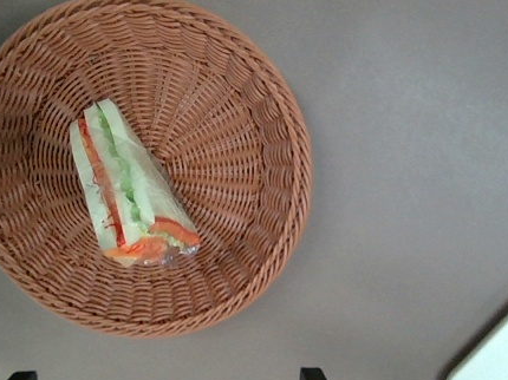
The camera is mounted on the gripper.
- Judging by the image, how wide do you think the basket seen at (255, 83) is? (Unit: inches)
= 11.5
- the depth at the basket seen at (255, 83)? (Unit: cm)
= 36.9
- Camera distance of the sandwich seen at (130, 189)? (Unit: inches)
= 13.0
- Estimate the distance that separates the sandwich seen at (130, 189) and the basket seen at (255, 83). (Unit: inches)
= 5.2
